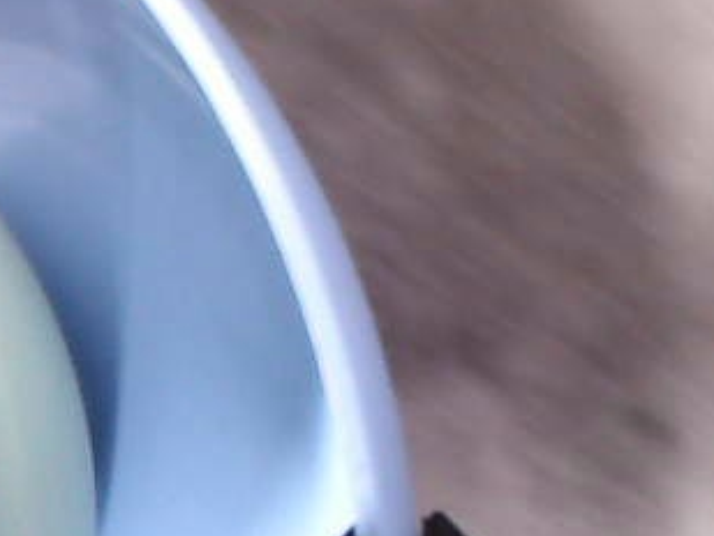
Query: Which is nearest the camera out of the surface at (283, 423) and the surface at (287, 213)?
(1) the surface at (283, 423)
(2) the surface at (287, 213)
Result: 2
Query: does the camera sit more than 19 centimetres from the surface at (562, 172)
(1) No
(2) Yes
Result: 1
Query: Is the surface at (40, 75) or is the surface at (387, 523) the farther one from the camera?
(1) the surface at (387, 523)
(2) the surface at (40, 75)
Result: 2
Query: Distance between the surface at (283, 423) and the surface at (562, 172) please
(1) 4.7 centimetres
(2) 7.7 centimetres
Result: 1
Query: Say how far the surface at (40, 75) is from the surface at (546, 280).
(1) 12.3 centimetres
(2) 7.4 centimetres
Result: 2
Query: What is the depth value of the surface at (546, 280)?
(1) 5.1 centimetres
(2) 21.6 centimetres
(3) 8.3 centimetres
(4) 13.3 centimetres
Result: 4
Query: what's the real distance the surface at (287, 213) to the surface at (387, 523)
(1) 5.8 centimetres
(2) 1.6 centimetres
(3) 3.1 centimetres
(4) 0.9 centimetres
Result: 3
Query: Camera-to-surface at (689, 132) range?
(1) 5.8 centimetres
(2) 12.3 centimetres
Result: 2
